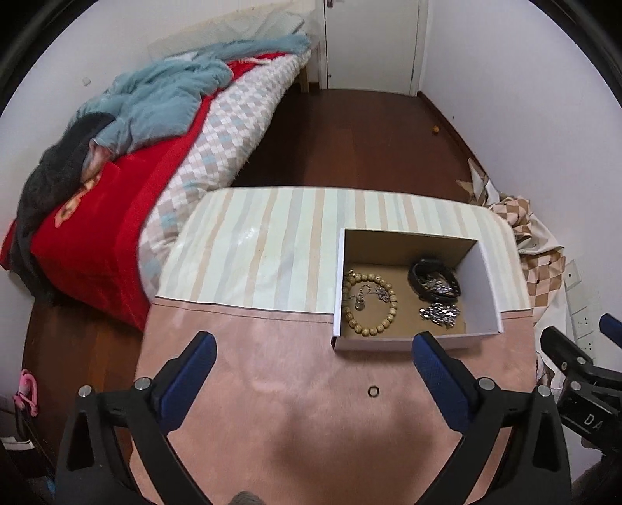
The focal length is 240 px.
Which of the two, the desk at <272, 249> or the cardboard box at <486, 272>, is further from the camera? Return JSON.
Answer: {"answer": "desk"}
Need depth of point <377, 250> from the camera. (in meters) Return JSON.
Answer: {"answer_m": 0.28}
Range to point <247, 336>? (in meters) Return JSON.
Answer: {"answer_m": 0.27}
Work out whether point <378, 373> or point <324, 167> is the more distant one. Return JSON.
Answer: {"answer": "point <324, 167>"}
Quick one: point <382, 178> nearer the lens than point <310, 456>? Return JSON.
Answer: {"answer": false}
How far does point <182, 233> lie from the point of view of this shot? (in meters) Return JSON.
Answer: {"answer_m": 0.36}
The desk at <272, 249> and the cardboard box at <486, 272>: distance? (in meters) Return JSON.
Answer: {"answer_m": 0.28}
